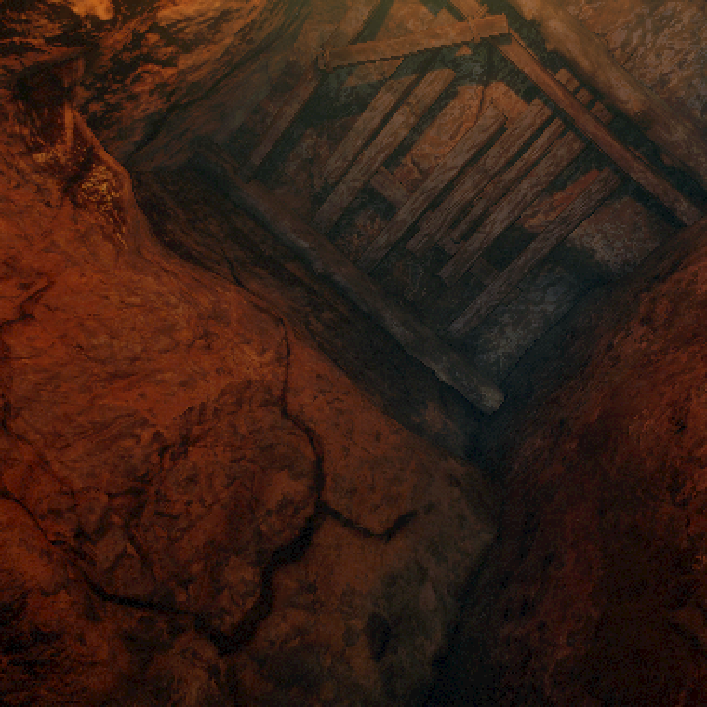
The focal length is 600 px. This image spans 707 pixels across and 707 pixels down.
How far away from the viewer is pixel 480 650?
13.5 ft

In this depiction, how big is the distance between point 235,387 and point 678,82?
5503mm

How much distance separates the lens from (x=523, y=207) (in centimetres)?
620

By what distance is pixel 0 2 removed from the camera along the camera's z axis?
313 centimetres

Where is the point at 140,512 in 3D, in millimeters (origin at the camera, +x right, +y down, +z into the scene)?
(-1219, 903, 3750)

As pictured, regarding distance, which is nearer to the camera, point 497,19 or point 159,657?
point 159,657

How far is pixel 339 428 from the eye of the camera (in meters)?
5.12

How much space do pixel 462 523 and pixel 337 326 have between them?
2.71 metres

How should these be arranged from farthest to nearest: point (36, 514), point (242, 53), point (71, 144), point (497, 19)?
point (242, 53) → point (497, 19) → point (71, 144) → point (36, 514)

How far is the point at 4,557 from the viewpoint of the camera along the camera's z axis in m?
2.88

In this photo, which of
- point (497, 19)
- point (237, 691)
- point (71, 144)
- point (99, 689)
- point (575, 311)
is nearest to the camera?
point (99, 689)

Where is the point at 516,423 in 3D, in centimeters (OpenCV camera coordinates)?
(165, 68, 591)

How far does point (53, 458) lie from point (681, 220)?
5.66m

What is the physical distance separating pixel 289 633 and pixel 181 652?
0.70 metres

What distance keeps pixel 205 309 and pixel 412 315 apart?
283 centimetres

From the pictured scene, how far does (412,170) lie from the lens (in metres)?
6.65

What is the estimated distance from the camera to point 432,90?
19.5ft

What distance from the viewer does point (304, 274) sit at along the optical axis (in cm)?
698

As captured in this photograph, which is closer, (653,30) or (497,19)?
(497,19)

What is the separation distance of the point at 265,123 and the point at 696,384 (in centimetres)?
573

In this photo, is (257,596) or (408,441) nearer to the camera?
(257,596)

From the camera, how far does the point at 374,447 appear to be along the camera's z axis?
204 inches

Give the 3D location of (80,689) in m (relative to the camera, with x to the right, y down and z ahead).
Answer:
(-1.16, 1.44, 2.90)
